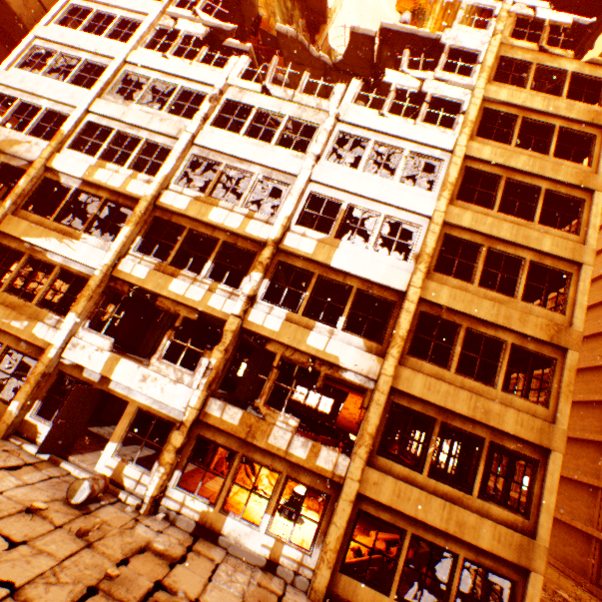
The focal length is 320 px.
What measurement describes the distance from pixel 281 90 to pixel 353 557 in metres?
17.4

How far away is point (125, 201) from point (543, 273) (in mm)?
16038

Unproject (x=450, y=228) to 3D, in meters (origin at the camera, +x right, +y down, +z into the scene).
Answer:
(5.24, -2.54, 11.05)

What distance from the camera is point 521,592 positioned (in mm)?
7885

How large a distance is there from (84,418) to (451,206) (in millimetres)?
13820

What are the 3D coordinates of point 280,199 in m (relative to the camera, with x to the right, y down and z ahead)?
(-0.93, -4.61, 14.50)

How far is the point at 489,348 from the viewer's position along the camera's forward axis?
42.0 feet

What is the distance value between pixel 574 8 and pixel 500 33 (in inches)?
262

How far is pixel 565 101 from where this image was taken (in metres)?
12.4

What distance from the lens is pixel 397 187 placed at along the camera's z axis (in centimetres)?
1168

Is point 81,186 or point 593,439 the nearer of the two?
point 81,186

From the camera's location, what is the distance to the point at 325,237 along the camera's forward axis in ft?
36.9

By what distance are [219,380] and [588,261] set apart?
12.6m

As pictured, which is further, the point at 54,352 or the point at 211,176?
the point at 211,176

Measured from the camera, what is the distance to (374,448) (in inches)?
358

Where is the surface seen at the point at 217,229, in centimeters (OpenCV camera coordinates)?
(-301, -259, 1160)

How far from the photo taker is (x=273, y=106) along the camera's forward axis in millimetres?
13214

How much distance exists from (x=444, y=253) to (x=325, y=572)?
11615 mm

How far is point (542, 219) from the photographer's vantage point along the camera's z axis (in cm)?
1344

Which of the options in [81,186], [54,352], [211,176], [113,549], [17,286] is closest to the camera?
[113,549]

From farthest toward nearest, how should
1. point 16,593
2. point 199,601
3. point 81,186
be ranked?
point 81,186 → point 199,601 → point 16,593

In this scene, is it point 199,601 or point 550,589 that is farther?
point 550,589

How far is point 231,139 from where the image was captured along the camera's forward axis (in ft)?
41.5
